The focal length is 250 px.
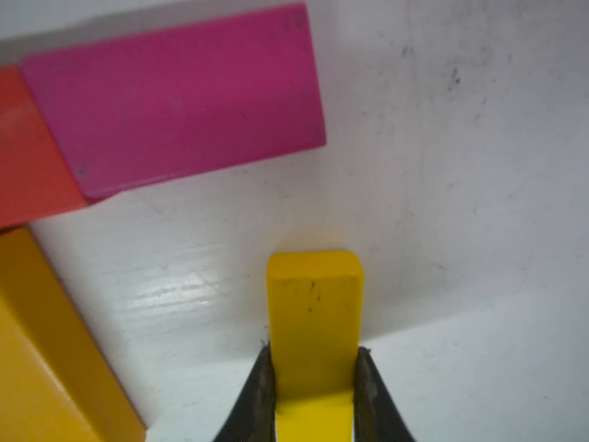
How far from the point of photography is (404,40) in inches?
2.64

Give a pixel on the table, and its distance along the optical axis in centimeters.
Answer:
[492,229], 8.9 centimeters

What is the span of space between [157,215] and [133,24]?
46 millimetres

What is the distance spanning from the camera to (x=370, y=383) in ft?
0.243

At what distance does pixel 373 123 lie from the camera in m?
0.074

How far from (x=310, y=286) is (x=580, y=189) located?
10.6 centimetres

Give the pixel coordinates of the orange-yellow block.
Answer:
(25, 337)

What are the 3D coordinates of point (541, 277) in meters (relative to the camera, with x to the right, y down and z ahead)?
(0.104, 0.022, 0.098)

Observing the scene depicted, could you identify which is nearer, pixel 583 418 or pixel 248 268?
pixel 248 268

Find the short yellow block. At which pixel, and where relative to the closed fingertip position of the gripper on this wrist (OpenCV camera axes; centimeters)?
(314,290), offset (0.0, -3.0, -1.9)

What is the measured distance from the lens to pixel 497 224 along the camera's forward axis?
88 millimetres

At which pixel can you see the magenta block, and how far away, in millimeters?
(174, 96), 56 millimeters

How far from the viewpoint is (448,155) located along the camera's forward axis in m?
0.078

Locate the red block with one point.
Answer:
[2,149]

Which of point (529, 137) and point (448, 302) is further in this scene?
point (448, 302)

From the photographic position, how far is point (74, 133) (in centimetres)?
5.7

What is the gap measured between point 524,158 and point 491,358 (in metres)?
0.087

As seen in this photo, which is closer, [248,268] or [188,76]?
[188,76]

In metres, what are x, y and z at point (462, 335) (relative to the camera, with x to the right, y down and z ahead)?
(0.075, 0.047, 0.105)

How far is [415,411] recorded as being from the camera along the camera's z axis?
119mm

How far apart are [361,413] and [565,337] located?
0.372 ft

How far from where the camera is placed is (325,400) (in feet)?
0.290
